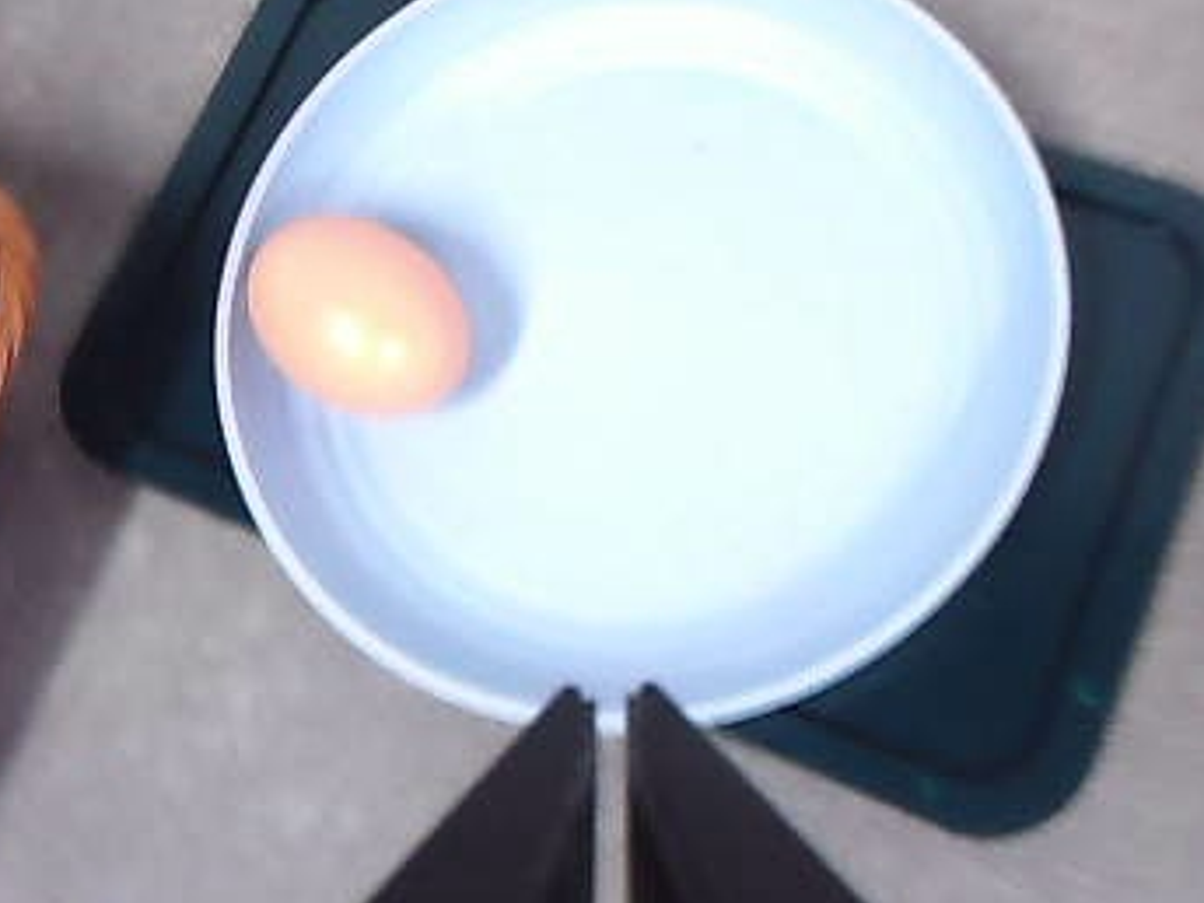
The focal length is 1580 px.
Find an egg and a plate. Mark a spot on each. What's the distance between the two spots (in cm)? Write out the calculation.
Egg: pixel (358, 320), depth ~ 36.1 cm
Plate: pixel (733, 201), depth ~ 39.4 cm
Offset in the image plane ~ 9.3 cm
Depth offset = 39.4 - 36.1 = 3.3 cm
Straight-line distance = sqrt(offset in the image plane**2 + depth offset**2) = sqrt(9.3**2 + 3.3**2) = 9.9 cm
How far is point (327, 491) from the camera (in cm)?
37.8
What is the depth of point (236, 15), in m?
0.442
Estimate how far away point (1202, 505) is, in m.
0.369
